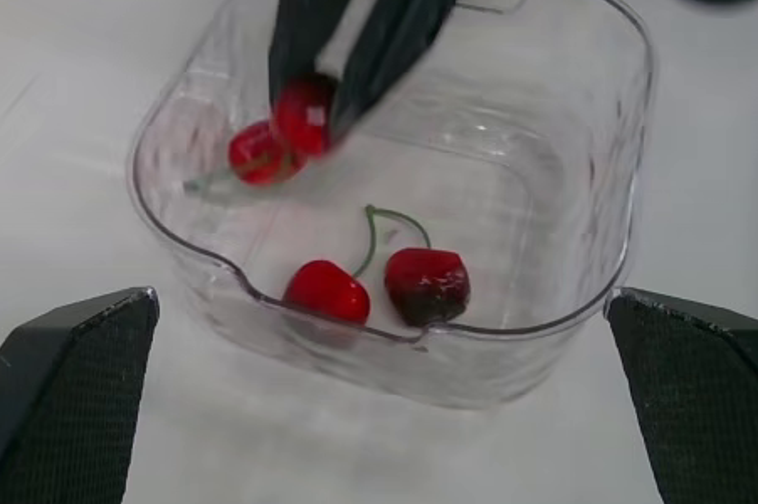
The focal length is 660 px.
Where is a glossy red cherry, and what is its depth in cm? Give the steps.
Position in the image: (427, 281)
Edge pixels: (385, 288), (469, 288)
Apparent size = 469 − 385 = 84 px
Physical size ≈ 3.0 cm
Distance = focal length × physical size ÷ apparent size = 660 × 3.0 ÷ 84 = 23.6 cm
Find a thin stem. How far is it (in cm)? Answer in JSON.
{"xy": [372, 210], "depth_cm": 27.9}
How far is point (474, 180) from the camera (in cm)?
28.7
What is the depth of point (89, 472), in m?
0.074
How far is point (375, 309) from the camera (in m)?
0.254
